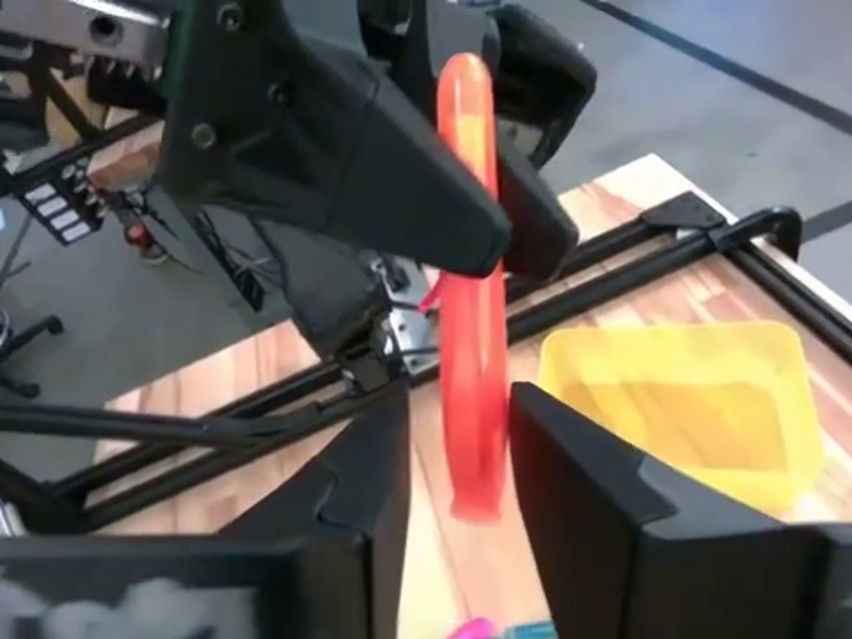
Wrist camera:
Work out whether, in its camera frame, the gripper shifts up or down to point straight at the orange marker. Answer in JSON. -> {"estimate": "up"}
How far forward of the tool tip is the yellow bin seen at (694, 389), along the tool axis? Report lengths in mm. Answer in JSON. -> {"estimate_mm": 335}
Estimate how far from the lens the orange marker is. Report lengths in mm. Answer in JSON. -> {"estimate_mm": 103}
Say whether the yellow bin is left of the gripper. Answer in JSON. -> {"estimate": false}
